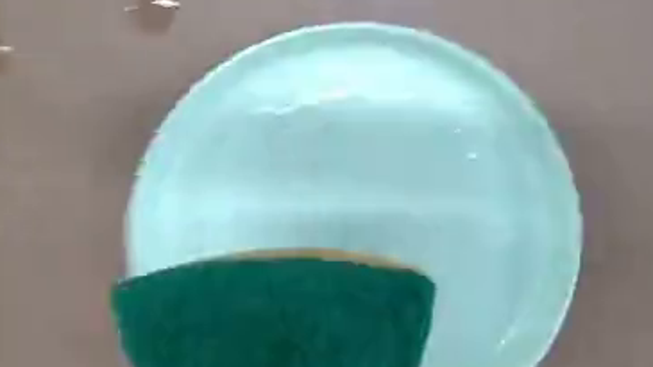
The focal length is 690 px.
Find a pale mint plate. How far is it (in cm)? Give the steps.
Pixel: (364, 138)
Endpoints: (195, 84), (552, 341)
Span in the image = √((552 − 195)² + (341 − 84)²) = 440 px
Physical span ≈ 17.8 cm
Depth = focal length × physical span ÷ span in the image = 690 × 17.8 ÷ 440 = 27.9 cm
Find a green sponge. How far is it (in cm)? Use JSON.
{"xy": [276, 358], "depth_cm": 12.5}
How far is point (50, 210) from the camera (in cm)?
30.1
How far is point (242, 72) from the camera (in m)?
0.27
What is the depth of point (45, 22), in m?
0.28
